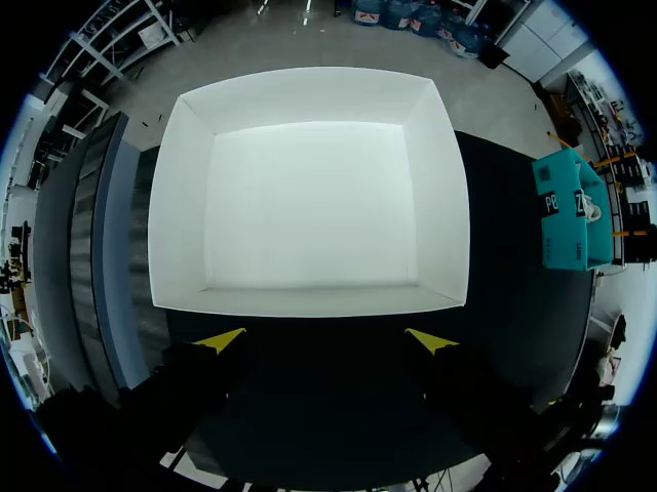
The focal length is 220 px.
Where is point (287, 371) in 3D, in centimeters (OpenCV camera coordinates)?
(-7.0, 21.7, 34.5)

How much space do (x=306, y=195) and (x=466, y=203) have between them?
0.788ft

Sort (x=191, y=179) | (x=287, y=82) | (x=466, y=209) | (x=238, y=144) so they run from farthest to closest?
(x=238, y=144)
(x=191, y=179)
(x=287, y=82)
(x=466, y=209)

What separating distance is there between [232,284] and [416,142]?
0.392m

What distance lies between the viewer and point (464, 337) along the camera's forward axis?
0.349 m

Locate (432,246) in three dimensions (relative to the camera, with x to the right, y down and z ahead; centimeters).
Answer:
(15.5, -0.7, 29.1)

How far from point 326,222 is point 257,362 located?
279 millimetres

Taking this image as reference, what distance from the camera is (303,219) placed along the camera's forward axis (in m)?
0.345

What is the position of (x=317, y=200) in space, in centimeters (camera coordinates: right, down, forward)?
(-1.4, -8.3, 34.5)

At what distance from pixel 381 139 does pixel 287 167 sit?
17.4cm

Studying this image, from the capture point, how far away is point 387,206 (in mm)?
347

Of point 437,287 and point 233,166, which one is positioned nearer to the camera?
point 437,287

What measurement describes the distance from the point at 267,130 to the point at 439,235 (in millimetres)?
339

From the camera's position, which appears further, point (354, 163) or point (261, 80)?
point (354, 163)

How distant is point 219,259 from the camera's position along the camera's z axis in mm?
343

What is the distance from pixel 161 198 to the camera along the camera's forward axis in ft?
0.721

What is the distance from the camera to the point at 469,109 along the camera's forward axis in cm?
35.2

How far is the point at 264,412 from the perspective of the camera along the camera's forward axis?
0.343 meters

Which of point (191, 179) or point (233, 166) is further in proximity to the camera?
point (233, 166)

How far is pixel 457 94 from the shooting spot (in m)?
0.351

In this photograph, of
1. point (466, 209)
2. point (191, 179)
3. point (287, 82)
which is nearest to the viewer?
point (466, 209)

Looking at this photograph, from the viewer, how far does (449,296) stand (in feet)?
0.788

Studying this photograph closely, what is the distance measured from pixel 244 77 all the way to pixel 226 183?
0.190 metres
